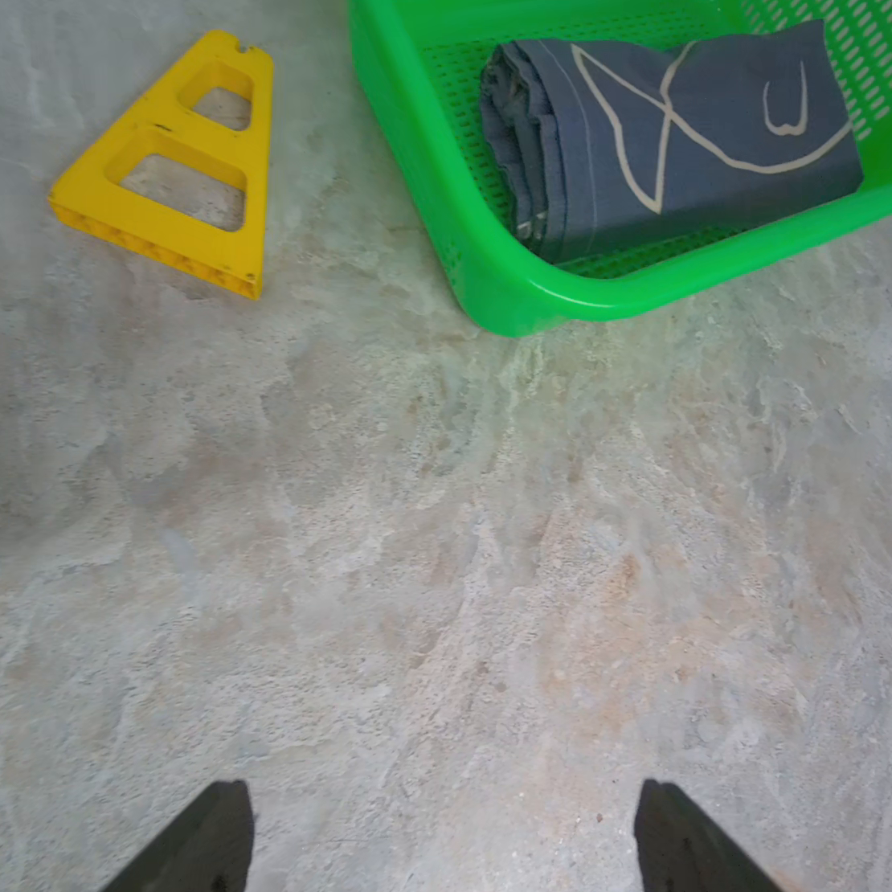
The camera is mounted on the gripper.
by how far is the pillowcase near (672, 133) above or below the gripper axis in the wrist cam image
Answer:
According to the wrist camera, the pillowcase near (672, 133) sits relative to the claw's center line at 0.115 meters up.
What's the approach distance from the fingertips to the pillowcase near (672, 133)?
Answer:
In the pointing direction, the distance still to close between the jaws and the pillowcase near (672, 133) is 0.286 meters.
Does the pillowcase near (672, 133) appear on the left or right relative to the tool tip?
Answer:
To grasp the pillowcase near (672, 133), the jaws have to slide right.
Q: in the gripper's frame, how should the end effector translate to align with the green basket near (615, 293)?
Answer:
Pointing the fingers straight at the green basket near (615, 293) calls for a shift of 0.065 meters to the right and 0.054 meters up.
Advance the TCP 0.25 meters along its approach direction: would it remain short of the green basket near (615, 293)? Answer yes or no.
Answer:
no
